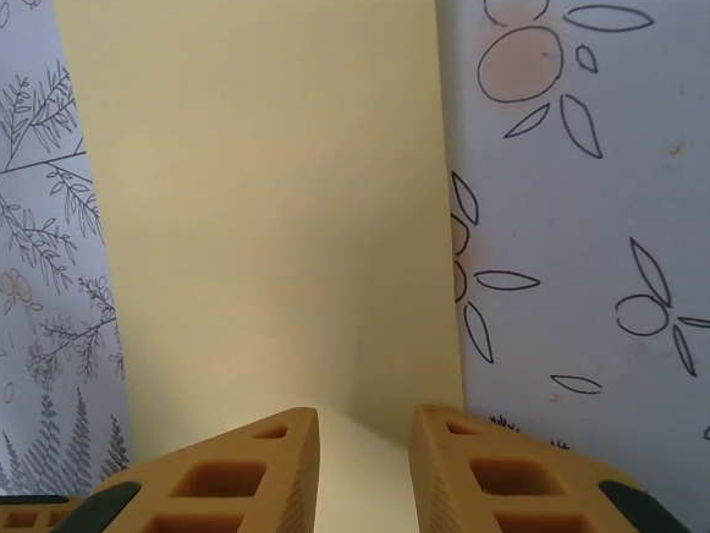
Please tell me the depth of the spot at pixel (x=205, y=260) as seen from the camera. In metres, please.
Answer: Roughly 0.115 metres
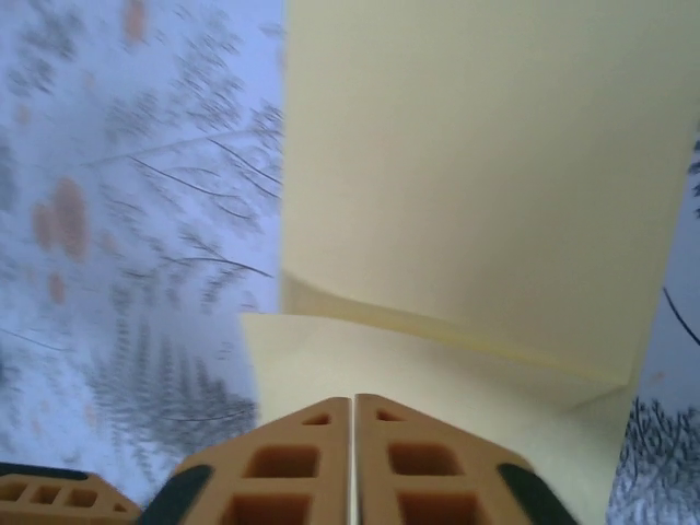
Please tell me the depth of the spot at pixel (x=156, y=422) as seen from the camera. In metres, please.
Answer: Roughly 0.212 metres
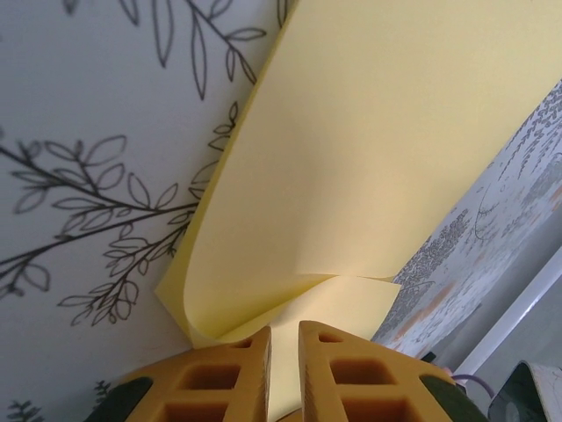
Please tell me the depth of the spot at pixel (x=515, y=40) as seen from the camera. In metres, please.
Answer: Roughly 0.090 metres
